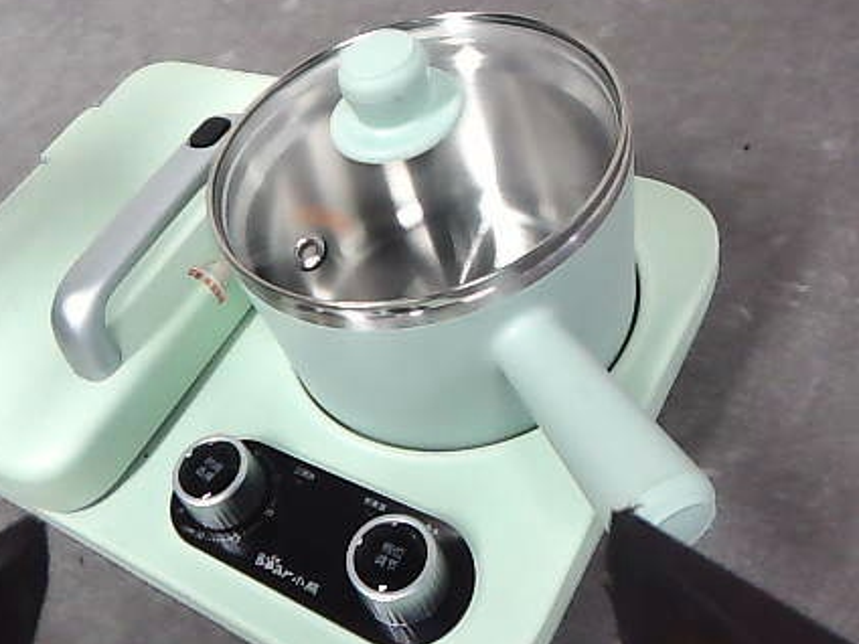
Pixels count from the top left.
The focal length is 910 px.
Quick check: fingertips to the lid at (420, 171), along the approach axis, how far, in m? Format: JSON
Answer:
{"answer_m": 0.209}
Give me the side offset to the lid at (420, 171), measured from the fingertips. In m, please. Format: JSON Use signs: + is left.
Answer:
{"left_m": -0.032}
